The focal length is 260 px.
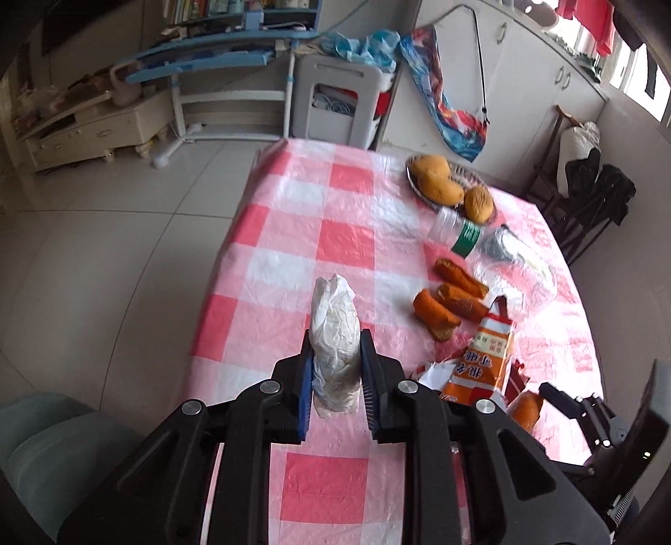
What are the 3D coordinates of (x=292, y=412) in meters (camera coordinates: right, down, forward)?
(-0.012, 0.042, 0.070)

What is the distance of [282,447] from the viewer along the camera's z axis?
145 millimetres

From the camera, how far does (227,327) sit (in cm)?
18.7

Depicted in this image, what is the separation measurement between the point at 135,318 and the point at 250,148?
0.93 meters

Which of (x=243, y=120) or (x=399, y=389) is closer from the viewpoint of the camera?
(x=399, y=389)

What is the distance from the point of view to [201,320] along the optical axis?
0.19 meters

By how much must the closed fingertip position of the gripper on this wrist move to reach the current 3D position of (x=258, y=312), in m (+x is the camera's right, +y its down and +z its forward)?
(-0.060, -0.003, 0.070)

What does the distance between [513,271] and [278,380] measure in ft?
1.08

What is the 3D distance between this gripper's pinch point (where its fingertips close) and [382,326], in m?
0.09

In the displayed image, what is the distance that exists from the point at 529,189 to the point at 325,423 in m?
1.64

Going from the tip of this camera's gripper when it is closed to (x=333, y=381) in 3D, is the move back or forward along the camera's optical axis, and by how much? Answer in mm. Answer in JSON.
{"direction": "back", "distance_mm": 29}

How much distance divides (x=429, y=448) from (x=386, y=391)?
0.091 feet

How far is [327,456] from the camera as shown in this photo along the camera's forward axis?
0.479 feet

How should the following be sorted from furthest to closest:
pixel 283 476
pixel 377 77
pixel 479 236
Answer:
pixel 377 77
pixel 479 236
pixel 283 476

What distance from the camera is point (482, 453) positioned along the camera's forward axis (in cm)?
4.6

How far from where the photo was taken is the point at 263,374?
173mm

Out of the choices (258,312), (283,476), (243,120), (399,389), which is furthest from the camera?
(243,120)

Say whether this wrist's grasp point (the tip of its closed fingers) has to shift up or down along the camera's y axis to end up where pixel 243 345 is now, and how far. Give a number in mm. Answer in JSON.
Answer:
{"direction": "down", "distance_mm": 20}

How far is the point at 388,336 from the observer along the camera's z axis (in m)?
0.21

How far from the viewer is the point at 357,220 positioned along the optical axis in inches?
11.01

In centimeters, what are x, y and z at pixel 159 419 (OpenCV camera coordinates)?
(-42.1, 35.4, 44.5)

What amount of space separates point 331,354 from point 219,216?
0.87m

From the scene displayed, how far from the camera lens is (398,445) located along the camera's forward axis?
156 mm

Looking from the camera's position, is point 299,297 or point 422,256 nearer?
point 299,297

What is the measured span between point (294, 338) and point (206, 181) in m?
0.99

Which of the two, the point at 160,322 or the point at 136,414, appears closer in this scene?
the point at 136,414

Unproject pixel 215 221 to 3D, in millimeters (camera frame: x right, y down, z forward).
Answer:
(-413, -179, 823)
